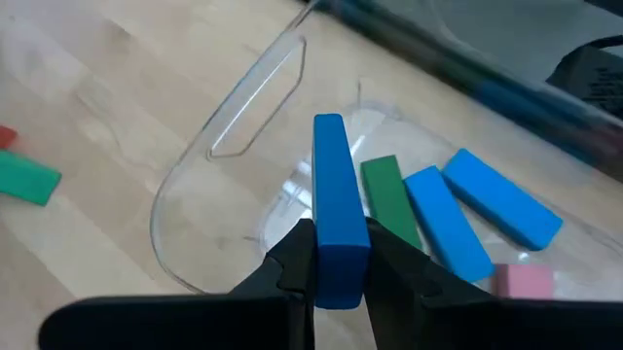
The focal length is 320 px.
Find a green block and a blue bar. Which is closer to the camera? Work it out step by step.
Green block: pixel (382, 178), depth ≈ 21.0 cm
Blue bar: pixel (343, 237), depth ≈ 8.4 cm
Comparison: 8.4 < 21.0
Closer: blue bar
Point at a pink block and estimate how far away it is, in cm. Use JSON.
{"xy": [524, 281], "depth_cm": 18.8}
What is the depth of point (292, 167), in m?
0.238
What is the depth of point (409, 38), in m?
0.240
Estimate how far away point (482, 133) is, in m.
0.228
